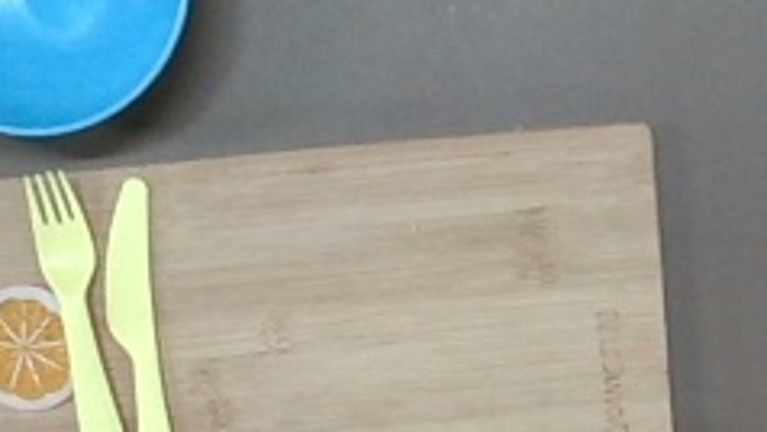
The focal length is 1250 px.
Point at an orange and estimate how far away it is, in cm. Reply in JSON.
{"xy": [14, 327], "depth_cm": 57.0}
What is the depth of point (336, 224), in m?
0.57
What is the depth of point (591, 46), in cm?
57.2
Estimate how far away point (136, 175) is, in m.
0.56
